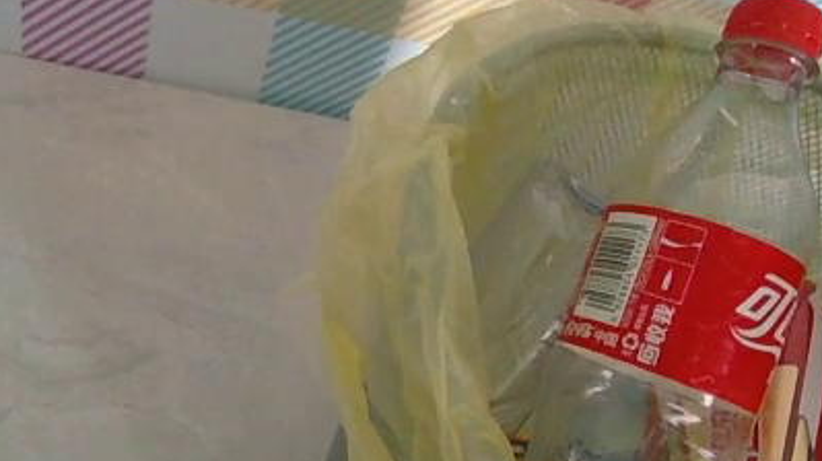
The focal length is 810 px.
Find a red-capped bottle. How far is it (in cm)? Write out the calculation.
Pixel: (656, 375)
Edges: (590, 258), (784, 339)
Span in the image = √((784 - 590)² + (339 - 258)²) = 210 px
Real span ≈ 5.9 cm
Depth = focal length × real span / span in the image = 810 × 5.9 / 210 = 22.8 cm
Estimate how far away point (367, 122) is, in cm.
20.9
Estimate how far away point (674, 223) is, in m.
0.236
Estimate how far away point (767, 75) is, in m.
0.255
